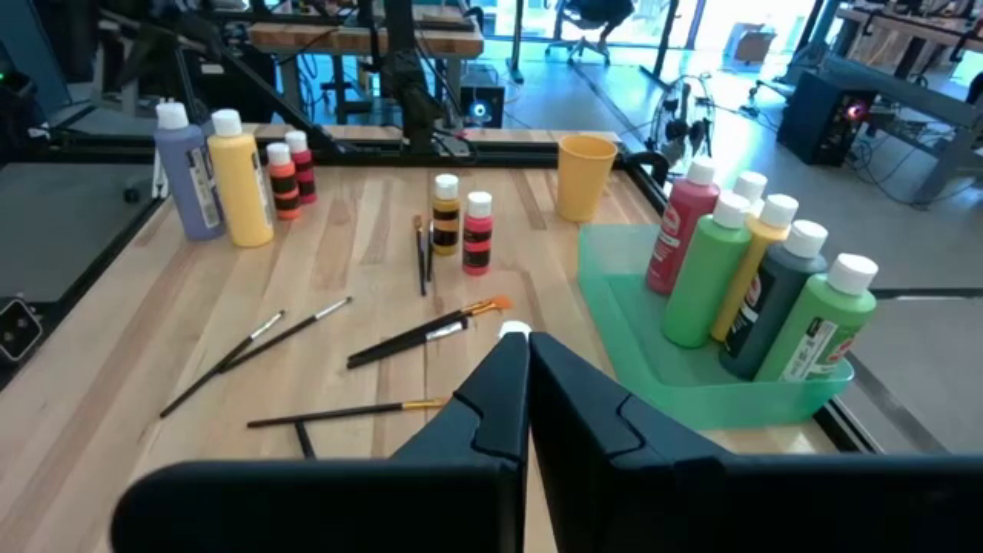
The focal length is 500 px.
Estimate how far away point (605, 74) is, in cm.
431.9
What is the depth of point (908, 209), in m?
2.65
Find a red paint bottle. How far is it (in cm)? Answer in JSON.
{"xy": [476, 255], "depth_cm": 58.2}
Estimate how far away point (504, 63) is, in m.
4.14
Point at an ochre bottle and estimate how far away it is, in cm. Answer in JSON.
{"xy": [446, 201], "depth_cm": 59.0}
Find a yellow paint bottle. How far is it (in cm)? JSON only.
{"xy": [243, 194], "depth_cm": 57.7}
